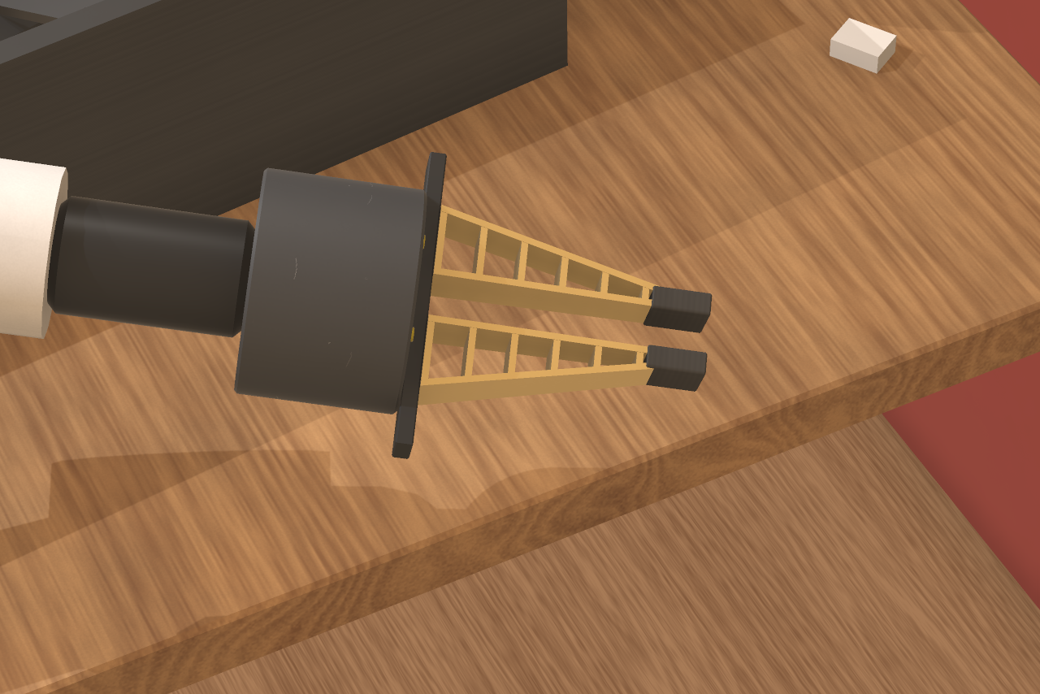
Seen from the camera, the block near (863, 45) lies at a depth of 1.28 metres.
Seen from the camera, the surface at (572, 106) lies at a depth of 1.27 metres.
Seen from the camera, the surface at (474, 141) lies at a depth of 1.26 metres.
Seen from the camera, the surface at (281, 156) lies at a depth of 1.23 metres.
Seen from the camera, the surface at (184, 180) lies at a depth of 1.21 metres.
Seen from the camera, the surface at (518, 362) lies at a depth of 1.17 metres.
